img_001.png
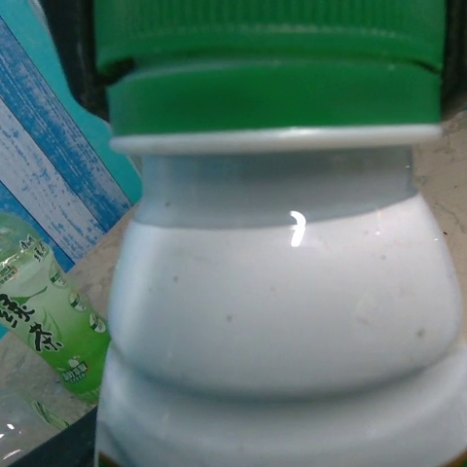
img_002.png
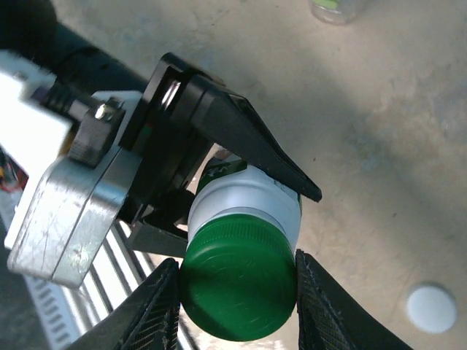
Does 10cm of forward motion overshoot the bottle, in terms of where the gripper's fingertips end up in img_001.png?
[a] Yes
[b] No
[b] No
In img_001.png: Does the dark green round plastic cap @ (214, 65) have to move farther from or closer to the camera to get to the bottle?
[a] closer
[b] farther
[b] farther
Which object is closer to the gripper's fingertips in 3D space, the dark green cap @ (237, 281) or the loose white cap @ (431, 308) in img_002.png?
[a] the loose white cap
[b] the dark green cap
[b] the dark green cap
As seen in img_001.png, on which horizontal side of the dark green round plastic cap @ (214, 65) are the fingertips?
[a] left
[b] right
[b] right
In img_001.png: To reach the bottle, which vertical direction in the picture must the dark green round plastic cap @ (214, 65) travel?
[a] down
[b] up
[a] down
